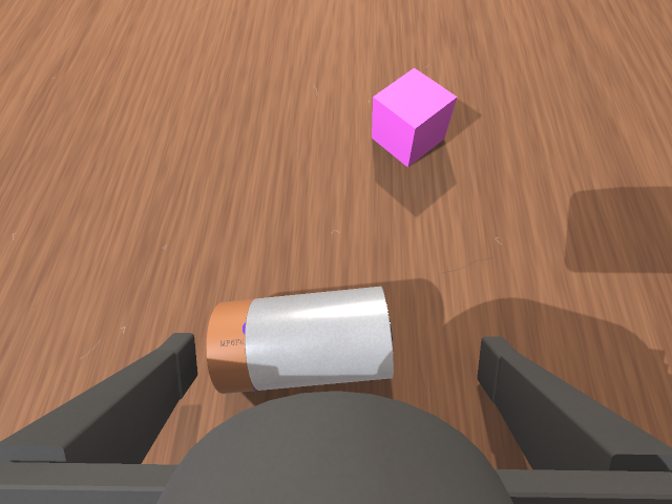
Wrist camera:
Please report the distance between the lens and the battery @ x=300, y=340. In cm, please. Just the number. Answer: 11.3
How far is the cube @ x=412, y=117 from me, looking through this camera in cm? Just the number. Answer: 15.6
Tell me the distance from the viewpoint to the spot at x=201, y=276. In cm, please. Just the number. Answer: 16.0
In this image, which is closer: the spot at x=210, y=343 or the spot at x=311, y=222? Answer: spot at x=210, y=343
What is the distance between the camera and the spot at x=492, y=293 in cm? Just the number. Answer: 14.8
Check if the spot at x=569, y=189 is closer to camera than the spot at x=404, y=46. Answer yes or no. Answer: Yes.
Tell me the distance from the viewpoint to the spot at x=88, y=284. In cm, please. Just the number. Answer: 16.3
